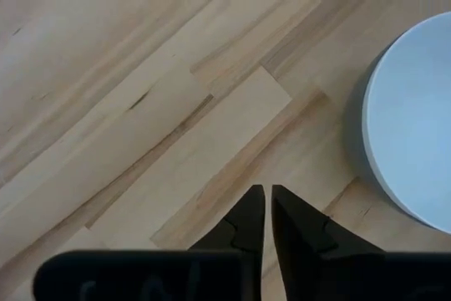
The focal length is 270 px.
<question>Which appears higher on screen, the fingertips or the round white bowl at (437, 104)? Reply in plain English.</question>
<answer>The round white bowl at (437, 104) is higher in the picture.</answer>
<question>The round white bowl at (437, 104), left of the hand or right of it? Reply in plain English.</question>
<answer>In the photo, the round white bowl at (437, 104) is found to the right of the gripper.</answer>
